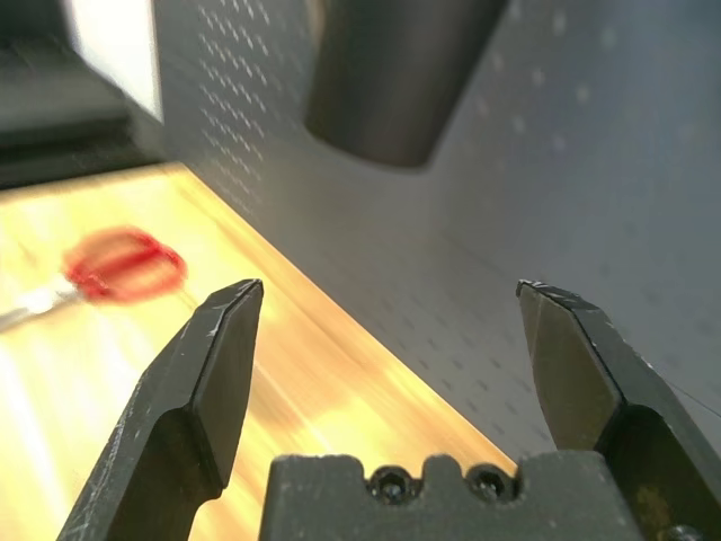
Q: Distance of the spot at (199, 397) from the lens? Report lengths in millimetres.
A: The depth is 80 mm.
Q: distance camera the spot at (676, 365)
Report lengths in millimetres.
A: It's 215 mm away.
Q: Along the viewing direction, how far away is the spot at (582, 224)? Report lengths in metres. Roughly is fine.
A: Roughly 0.23 m.
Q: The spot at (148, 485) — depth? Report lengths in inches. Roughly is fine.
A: I'd say 3 in.
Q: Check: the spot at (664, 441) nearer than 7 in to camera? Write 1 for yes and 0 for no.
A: 1
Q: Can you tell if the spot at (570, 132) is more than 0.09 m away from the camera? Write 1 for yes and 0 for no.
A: 1
